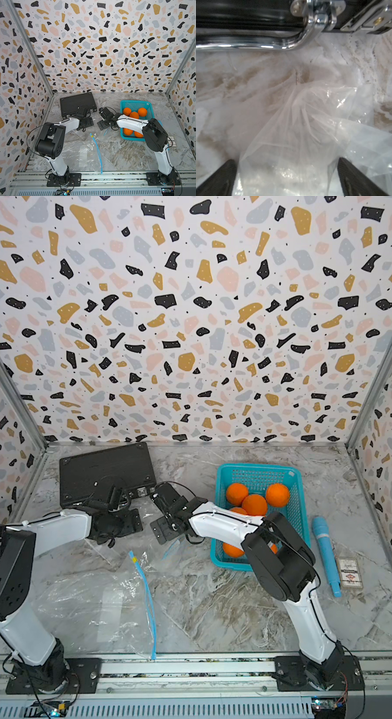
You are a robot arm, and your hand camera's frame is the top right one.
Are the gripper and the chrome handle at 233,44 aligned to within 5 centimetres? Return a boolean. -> false
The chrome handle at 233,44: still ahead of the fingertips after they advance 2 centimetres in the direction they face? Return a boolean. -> true
